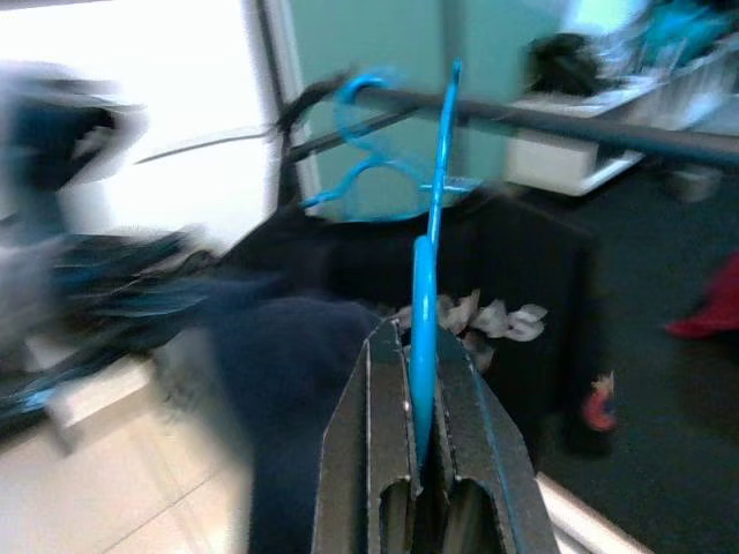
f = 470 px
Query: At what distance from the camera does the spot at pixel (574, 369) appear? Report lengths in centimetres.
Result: 41.9 cm
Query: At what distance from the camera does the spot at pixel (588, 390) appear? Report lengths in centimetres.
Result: 42.4 cm
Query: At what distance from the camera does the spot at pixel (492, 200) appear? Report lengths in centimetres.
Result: 36.9 cm
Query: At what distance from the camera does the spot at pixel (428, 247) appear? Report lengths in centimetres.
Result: 10.2 cm
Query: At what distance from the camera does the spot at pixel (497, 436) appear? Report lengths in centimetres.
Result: 7.0 cm
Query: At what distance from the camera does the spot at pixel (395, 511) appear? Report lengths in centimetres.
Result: 6.4 cm
